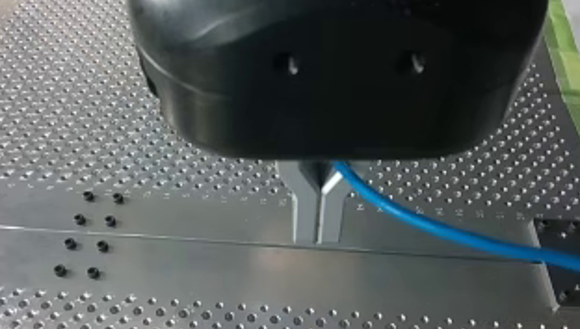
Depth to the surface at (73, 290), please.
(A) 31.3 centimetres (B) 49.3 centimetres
(B) 49.3 centimetres
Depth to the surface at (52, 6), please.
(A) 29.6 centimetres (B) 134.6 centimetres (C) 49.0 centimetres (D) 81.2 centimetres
(D) 81.2 centimetres
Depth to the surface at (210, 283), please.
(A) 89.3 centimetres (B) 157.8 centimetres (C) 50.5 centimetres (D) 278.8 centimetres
(C) 50.5 centimetres
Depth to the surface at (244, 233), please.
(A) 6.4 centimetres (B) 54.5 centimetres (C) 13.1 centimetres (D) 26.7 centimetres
(B) 54.5 centimetres
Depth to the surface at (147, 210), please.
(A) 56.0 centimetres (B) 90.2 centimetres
(A) 56.0 centimetres
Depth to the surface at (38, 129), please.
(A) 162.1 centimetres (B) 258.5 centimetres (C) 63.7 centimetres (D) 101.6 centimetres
(C) 63.7 centimetres
